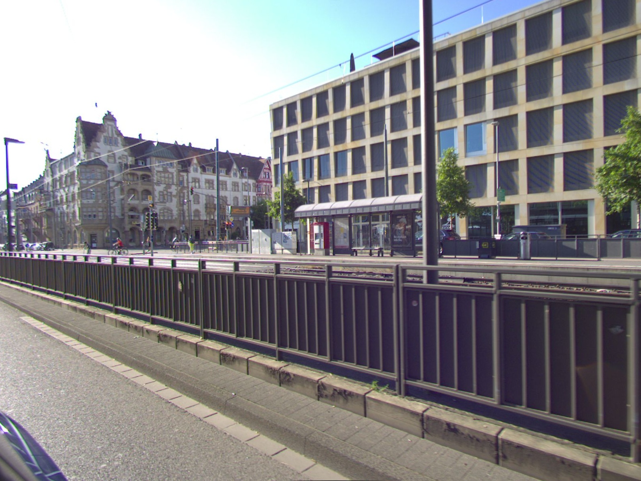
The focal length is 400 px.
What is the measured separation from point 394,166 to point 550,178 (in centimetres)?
1514

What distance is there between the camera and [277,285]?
905 cm

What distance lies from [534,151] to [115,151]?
244 ft

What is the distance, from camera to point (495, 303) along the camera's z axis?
5.90 meters

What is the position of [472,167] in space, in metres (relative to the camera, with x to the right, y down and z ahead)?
(14.03, -6.51, 36.07)

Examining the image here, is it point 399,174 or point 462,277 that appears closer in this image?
point 462,277

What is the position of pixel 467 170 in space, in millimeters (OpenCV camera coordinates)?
(13591, -6301, 36303)

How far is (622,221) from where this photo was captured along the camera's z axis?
92.9 feet

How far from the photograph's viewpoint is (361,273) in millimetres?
15546

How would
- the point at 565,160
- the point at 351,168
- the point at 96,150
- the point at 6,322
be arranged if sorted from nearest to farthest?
the point at 6,322
the point at 565,160
the point at 351,168
the point at 96,150

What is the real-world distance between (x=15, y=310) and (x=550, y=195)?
3389 cm

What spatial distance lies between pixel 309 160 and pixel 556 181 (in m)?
28.9

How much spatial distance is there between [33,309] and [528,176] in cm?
3422

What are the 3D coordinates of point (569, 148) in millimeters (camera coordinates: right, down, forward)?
(19411, -7012, 30300)

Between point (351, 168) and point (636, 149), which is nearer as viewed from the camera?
point (636, 149)

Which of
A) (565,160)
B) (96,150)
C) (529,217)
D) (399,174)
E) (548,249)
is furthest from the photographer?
(96,150)

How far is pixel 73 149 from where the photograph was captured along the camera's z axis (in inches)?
3145

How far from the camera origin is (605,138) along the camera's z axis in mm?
28611

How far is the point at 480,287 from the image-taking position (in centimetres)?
1085

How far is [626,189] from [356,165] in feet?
89.0

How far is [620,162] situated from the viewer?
2206 centimetres

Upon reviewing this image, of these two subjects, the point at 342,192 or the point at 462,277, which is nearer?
the point at 462,277

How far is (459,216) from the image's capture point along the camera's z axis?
36.7 m
